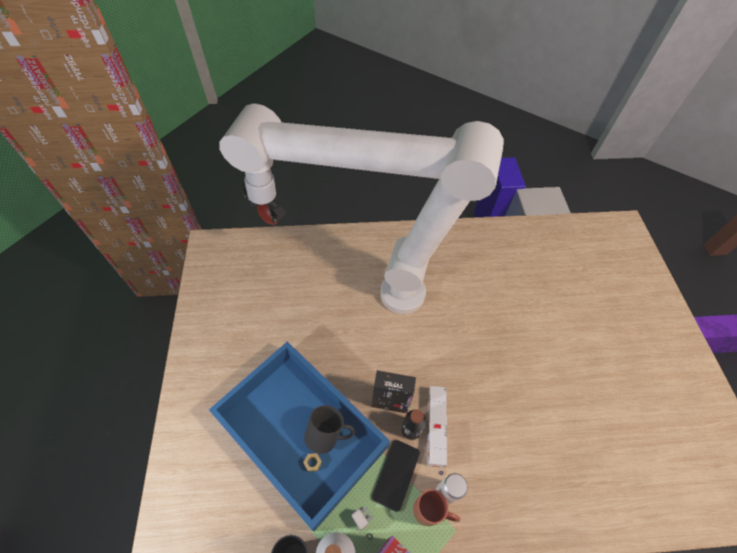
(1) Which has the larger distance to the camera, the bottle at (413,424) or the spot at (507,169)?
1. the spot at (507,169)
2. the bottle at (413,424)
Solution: 1. the spot at (507,169)
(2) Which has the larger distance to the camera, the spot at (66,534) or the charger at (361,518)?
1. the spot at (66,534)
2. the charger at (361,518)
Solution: 1. the spot at (66,534)
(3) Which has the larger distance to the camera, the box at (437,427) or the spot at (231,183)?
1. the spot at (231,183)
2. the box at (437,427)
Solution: 1. the spot at (231,183)
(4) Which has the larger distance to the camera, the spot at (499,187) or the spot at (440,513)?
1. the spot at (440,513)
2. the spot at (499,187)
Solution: 2. the spot at (499,187)
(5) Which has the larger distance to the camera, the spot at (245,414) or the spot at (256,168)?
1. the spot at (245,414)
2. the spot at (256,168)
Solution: 1. the spot at (245,414)
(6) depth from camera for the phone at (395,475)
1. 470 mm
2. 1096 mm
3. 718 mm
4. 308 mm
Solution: 2. 1096 mm
